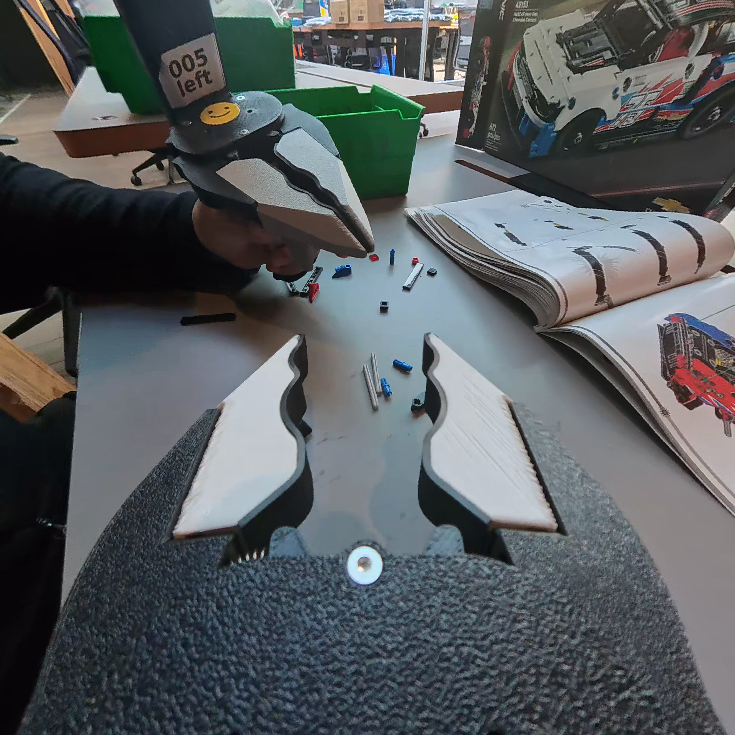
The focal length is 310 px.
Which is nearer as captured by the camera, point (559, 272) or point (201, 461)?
point (201, 461)

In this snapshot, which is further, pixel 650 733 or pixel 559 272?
pixel 559 272

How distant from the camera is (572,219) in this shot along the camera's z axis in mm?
350

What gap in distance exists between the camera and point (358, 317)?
0.280 metres

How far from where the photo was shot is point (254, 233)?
8.70 inches

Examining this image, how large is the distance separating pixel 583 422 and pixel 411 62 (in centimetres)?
351.8

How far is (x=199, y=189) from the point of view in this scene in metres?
0.176

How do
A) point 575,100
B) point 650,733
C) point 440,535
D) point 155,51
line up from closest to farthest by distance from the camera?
point 650,733 < point 440,535 < point 155,51 < point 575,100

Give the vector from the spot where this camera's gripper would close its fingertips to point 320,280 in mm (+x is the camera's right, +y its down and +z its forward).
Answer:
(-49, -76, 167)

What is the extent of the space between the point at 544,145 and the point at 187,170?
1.784 ft

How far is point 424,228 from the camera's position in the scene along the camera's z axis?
0.376m

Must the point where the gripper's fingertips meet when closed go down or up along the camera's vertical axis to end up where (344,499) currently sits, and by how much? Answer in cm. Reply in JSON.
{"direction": "down", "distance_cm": 8.9}

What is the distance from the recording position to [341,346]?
10.08 inches

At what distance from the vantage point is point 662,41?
1.103ft

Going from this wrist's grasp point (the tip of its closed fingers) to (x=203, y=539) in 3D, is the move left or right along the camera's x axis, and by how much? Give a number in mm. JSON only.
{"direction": "left", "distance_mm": 31}

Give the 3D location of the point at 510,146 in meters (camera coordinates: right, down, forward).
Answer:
(0.250, -0.387, 0.539)

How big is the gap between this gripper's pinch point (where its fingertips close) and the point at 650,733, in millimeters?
134

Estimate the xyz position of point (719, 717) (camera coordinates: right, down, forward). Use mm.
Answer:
(135, 135, 119)

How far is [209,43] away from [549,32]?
0.506 meters

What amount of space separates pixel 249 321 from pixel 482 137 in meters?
0.591

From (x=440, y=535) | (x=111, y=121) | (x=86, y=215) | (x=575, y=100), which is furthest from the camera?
(x=111, y=121)

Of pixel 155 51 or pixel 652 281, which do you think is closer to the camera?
pixel 155 51

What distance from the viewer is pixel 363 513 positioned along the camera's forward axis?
170mm

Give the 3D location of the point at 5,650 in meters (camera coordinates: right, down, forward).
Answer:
(-0.200, 0.156, 0.170)

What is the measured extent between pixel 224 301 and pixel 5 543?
0.216 m

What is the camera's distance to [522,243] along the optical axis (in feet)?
0.982
